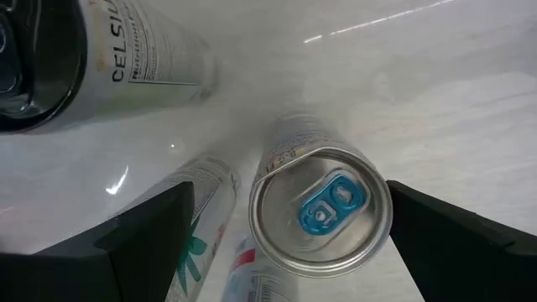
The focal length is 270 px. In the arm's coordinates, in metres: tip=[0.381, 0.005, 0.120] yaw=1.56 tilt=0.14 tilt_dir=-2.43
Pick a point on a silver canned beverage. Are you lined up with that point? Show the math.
Silver canned beverage: at (321, 210)
Where the gripper would land: (295, 197)
Error right in the picture ≈ 0.009 m
Error up in the picture ≈ 0.000 m
Picture right, in the arm's axes = (cos(yaw), sin(yaw)) = (cos(1.56), sin(1.56)) = (0.011, 1.000)
Picture up, in the arm's axes = (-sin(yaw), cos(yaw)) = (-1.000, 0.011)
Move = error right · picture right + error up · picture up = 0.009 · (0.011, 1.000) + 0.000 · (-1.000, 0.011) = (0.000, 0.009) m
New position = tip + move = (0.381, 0.005) + (0.000, 0.009) = (0.381, 0.014) m
Distance to move = √(0.000² + 0.009²) = 0.009 m
Lined up (within 0.02 m)? 0.009 < 0.02, so yes
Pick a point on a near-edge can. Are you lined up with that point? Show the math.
Near-edge can: at (103, 61)
Where the gripper would land: (295, 197)
Error right in the picture ≈ -0.056 m
Error up in the picture ≈ 0.050 m
Picture right, in the arm's axes = (cos(yaw), sin(yaw)) = (cos(1.56), sin(1.56)) = (0.011, 1.000)
Picture up, in the arm's axes = (-sin(yaw), cos(yaw)) = (-1.000, 0.011)
Move = error right · picture right + error up · picture up = -0.056 · (0.011, 1.000) + 0.050 · (-1.000, 0.011) = (-0.051, -0.055) m
New position = tip + move = (0.381, 0.005) + (-0.051, -0.055) = (0.330, -0.050) m
Distance to move = √((-0.051)² + (-0.055)²) = 0.075 m
Lined up (within 0.02 m)? 0.075 ≥ 0.02, so no
